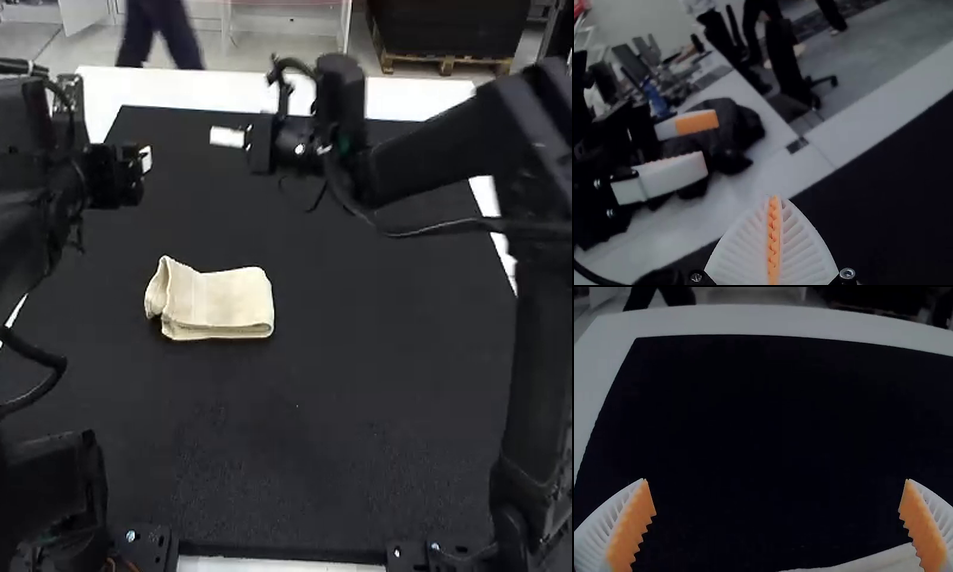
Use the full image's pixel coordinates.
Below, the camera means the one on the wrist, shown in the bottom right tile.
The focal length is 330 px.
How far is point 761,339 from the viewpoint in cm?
75.3

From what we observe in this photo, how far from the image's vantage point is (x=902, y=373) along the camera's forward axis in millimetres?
728

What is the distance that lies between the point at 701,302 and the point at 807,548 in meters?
2.916

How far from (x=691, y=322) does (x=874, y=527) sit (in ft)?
2.263

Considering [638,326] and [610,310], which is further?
[610,310]

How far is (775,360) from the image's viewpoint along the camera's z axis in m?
0.684

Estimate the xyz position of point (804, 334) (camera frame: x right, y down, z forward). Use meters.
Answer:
(0.062, -0.262, 0.813)

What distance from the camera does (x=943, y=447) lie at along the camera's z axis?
547 millimetres

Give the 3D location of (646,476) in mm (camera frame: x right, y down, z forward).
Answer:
(-188, 58, 421)

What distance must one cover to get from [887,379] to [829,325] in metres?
0.290

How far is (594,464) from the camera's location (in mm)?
419

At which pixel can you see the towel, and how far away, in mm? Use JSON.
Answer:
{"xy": [885, 561], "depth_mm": 366}

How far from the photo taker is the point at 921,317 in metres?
3.395

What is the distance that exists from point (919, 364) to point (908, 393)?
175mm

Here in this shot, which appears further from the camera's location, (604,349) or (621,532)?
(604,349)

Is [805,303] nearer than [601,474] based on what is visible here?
No

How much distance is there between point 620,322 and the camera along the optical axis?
0.797 m

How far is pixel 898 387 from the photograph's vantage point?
26.55 inches
